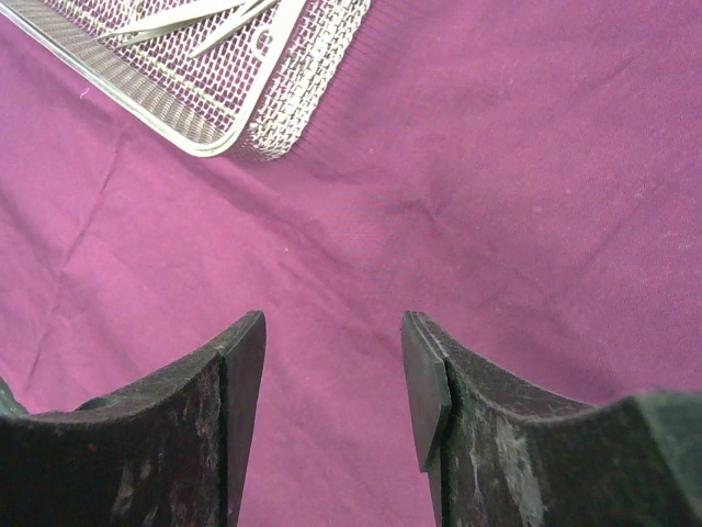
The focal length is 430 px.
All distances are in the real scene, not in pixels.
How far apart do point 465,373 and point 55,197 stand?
0.397 metres

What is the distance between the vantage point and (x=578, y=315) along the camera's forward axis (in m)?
0.215

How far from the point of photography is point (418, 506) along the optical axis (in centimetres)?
25.5

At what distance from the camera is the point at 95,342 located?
1.166ft

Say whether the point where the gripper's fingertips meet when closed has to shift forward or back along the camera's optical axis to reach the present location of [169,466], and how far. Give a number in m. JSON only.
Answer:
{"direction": "back", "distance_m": 0.081}

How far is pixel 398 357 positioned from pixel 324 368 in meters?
0.051

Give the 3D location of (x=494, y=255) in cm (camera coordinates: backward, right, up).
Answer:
(-22.9, 7.5, 0.5)

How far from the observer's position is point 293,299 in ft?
0.916

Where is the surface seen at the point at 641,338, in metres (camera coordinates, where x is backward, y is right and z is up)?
(-0.205, 0.138, -0.035)

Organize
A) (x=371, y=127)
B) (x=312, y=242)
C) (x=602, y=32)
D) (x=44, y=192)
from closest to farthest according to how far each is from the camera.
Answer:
(x=602, y=32) → (x=371, y=127) → (x=312, y=242) → (x=44, y=192)

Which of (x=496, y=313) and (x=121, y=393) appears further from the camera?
(x=496, y=313)

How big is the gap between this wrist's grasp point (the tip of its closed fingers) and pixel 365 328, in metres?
0.114

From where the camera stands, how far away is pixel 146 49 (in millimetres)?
294

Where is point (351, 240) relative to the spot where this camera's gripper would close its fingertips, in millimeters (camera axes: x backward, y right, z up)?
(-111, 6, 33)

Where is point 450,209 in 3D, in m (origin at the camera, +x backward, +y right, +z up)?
(-0.236, 0.053, 0.031)

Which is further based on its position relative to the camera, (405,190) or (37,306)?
(37,306)

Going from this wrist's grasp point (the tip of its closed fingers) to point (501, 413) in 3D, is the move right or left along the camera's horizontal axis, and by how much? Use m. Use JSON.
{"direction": "right", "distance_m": 0.027}

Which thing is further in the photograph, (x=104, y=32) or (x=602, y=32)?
(x=104, y=32)

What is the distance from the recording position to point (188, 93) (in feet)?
0.939

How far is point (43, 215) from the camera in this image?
36.9 centimetres

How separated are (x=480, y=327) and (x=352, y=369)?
82mm

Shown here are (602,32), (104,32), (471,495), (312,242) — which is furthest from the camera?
(104,32)

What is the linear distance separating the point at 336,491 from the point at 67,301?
0.275 m

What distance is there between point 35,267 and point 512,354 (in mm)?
399

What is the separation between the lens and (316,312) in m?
0.273

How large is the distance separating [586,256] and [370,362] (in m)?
0.132

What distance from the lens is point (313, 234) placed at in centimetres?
27.0
